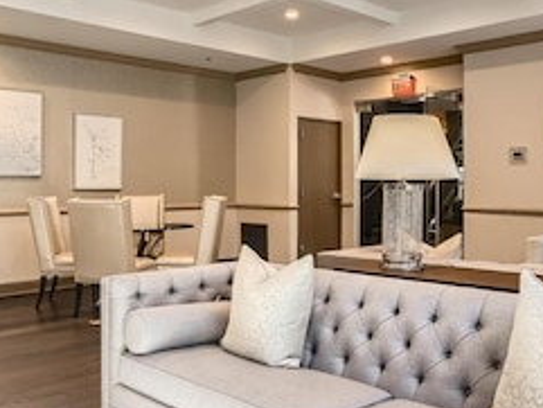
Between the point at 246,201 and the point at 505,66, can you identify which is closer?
the point at 505,66

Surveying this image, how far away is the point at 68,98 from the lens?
21.6 ft

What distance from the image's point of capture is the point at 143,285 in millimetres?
2710

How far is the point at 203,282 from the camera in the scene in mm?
2908

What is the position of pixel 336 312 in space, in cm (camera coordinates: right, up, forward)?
(27, -44, 251)

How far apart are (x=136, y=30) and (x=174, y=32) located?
1.48 feet

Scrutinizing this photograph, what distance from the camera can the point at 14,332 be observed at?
4.69 metres

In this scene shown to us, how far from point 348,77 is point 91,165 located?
3.51 meters

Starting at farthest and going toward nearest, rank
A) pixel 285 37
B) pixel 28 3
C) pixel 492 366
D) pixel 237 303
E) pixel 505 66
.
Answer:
1. pixel 285 37
2. pixel 505 66
3. pixel 28 3
4. pixel 237 303
5. pixel 492 366

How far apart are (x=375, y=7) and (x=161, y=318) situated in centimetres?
448

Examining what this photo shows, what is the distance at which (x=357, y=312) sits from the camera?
2446 millimetres

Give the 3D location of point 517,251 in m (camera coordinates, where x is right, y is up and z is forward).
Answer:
(2.49, -0.47, 6.14)

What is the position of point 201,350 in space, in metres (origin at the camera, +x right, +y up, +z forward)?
(-0.29, -0.60, 2.55)

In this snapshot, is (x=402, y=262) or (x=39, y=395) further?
(x=39, y=395)

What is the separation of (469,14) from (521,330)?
4737mm

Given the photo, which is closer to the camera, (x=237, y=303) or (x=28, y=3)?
(x=237, y=303)

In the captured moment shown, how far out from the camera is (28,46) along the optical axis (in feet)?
20.5

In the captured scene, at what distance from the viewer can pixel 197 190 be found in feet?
25.6

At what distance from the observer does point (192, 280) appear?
2875 millimetres

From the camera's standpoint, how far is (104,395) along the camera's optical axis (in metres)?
2.65

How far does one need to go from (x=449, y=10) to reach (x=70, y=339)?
452 centimetres

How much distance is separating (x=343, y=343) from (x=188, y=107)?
18.8 feet

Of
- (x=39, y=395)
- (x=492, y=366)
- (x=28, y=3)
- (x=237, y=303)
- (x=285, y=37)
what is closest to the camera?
(x=492, y=366)
